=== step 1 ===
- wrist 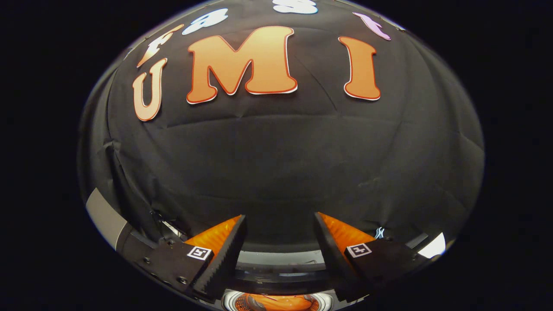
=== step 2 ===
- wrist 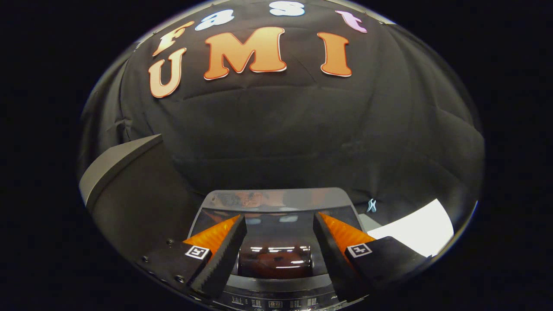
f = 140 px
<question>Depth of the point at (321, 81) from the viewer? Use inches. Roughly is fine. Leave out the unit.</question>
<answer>20</answer>
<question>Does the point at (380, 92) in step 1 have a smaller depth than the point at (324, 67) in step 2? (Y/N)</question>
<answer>Y.</answer>
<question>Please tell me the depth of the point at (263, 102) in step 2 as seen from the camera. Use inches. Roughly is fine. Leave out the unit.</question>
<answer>22</answer>
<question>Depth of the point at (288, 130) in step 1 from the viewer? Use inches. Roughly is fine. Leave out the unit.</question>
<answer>17</answer>
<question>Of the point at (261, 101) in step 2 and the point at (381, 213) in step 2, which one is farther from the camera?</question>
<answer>point at (381, 213) in step 2</answer>
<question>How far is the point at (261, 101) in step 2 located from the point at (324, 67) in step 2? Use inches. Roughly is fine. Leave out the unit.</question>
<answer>14</answer>
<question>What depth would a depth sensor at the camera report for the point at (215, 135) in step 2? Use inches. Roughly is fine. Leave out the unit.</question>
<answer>25</answer>
